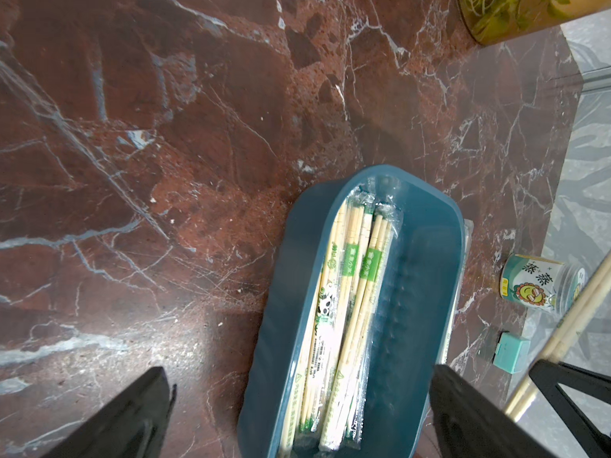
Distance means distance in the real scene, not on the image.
**Question:** Distance, the spot at pixel (395, 171) to the spot at pixel (250, 317)? A rough figure will do.
**Answer:** Roughly 14 centimeters.

**Question:** How far is the spot at pixel (228, 235) from where the picture was taken? A rough figure will do.
**Answer:** 18 centimeters, roughly.

**Question:** Report the depth value at the spot at pixel (213, 134). A rough figure will do.
**Answer:** 17 centimeters, roughly.

**Question:** Quick sanity check: the spot at pixel (569, 372) more than 11 centimeters out from the camera?
**Answer:** yes

**Question:** In this image, which is closer: the spot at pixel (395, 171) or the spot at pixel (383, 359)?
**Answer:** It's the spot at pixel (395, 171).

**Question:** Camera-to-spot at pixel (250, 317) range? A rough figure will do.
**Answer:** Roughly 20 centimeters from the viewpoint.

